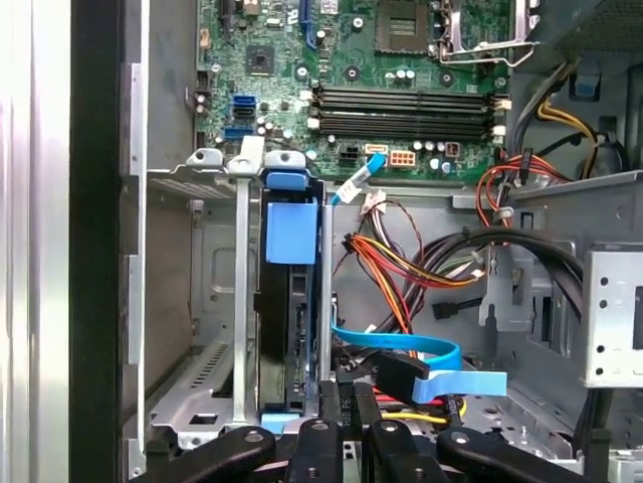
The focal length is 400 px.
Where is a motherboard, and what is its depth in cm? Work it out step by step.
Position in the image: (343, 81)
Opposite edges: (197, 87), (505, 91)
Span in the image = sqrt((505 - 197)^2 + (91 - 87)^2) = 308 px
True span: about 24.2 cm
Distance from the camera = focal length * true span / span in the image = 400 * 24.2 / 308 = 31.4 cm
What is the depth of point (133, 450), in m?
0.163
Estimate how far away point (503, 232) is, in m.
0.264
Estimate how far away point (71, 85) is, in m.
0.150
